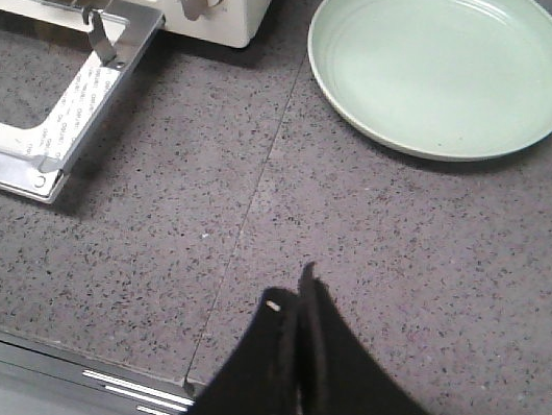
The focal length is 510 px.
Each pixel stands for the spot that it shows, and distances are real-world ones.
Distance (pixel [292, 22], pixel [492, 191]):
21.1 cm.
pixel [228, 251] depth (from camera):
32.4 cm.
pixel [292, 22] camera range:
42.5 cm.
